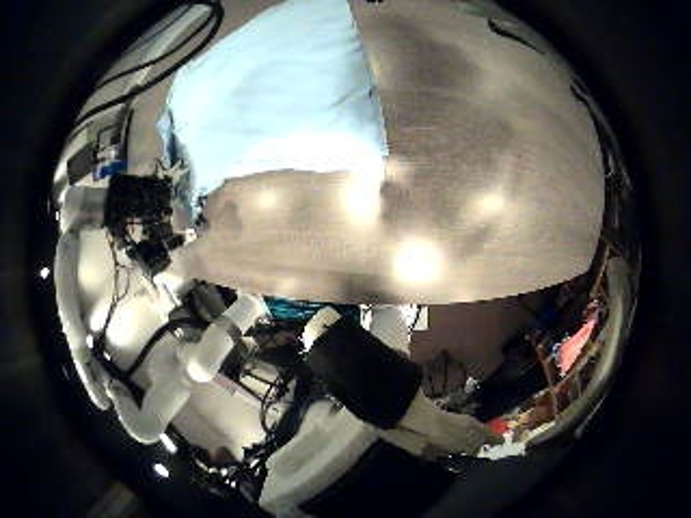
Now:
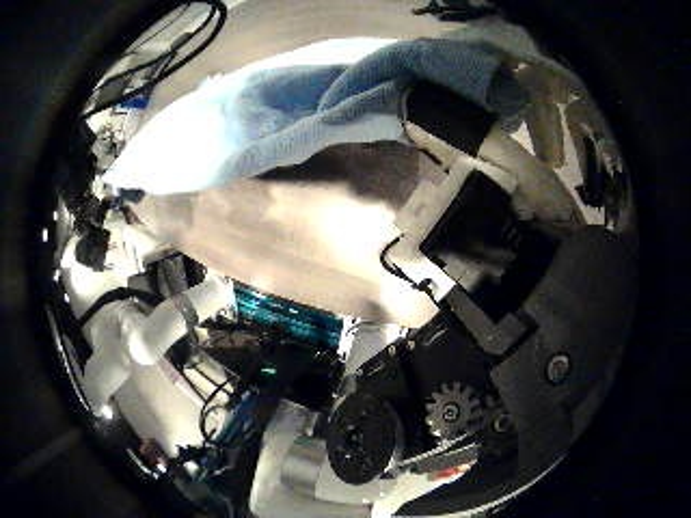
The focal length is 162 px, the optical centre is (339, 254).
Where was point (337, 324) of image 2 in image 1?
[355, 309]
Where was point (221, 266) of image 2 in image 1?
[244, 286]
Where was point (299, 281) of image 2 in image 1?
[308, 286]
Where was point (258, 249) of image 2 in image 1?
[270, 268]
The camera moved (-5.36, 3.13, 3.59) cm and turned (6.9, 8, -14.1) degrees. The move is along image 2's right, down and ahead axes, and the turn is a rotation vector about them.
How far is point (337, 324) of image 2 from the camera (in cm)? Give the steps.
In image 1: (355, 309)
Lens distortion: small
With the camera's turn undone = (355, 309) rotated by (-6.9, -8, 14.1) degrees = (316, 331)
Shift in x = 316 - 337 = -21 px
Pixels from centre = 316 - 339 = -23 px
Depth = (focal length * move right - pixels from centre * move ahead) / shift = (162 * (-5.36) - (-23) * 3.59) / (-21) = (-868.32 - (-82.57)) / (-21) = -785.75 / (-21) = 37.4 cm
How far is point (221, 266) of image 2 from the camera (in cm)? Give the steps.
In image 1: (244, 286)
Lens distortion: too large to triangulate
Depth by eye ≈ 28.5 cm
